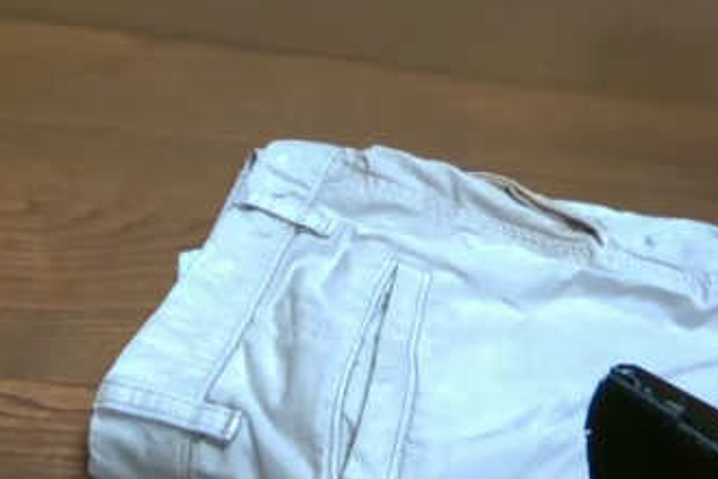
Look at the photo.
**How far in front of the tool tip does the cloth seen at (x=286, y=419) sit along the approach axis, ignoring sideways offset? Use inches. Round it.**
5 in

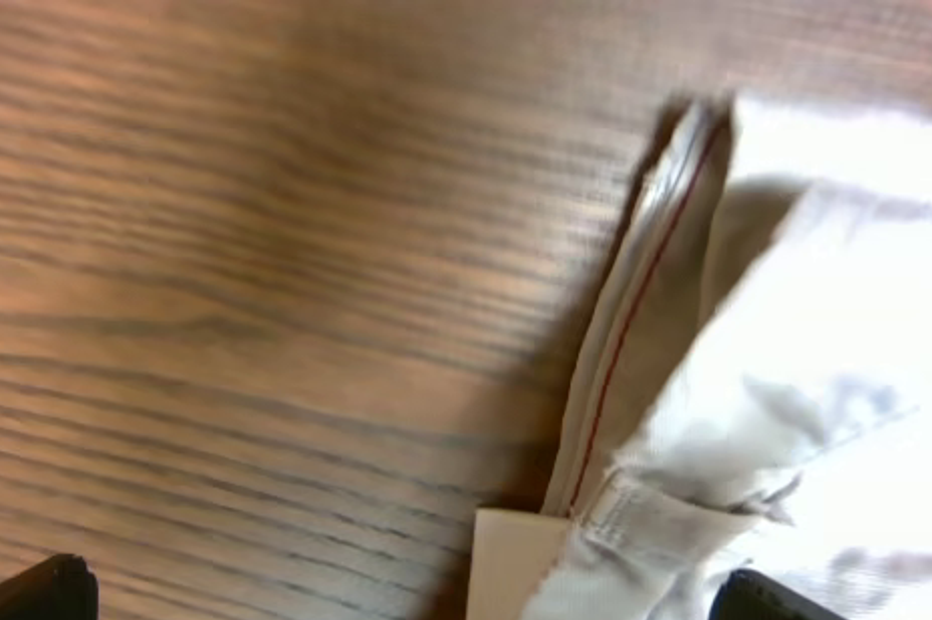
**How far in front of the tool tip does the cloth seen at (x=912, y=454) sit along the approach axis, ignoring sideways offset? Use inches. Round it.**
2 in

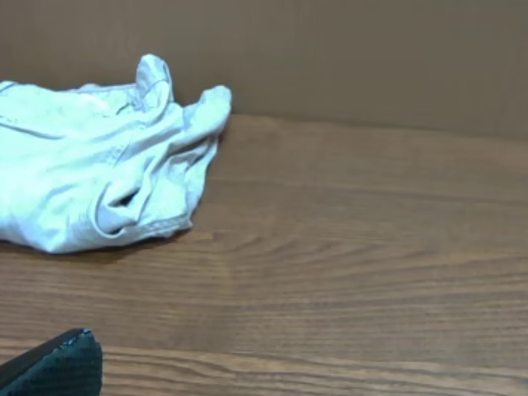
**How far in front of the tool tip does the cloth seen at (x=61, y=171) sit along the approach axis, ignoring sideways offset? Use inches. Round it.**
11 in

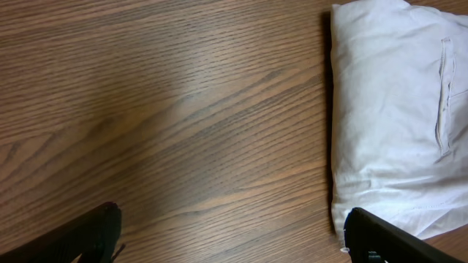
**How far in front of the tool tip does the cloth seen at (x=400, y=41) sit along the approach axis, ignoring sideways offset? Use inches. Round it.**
9 in

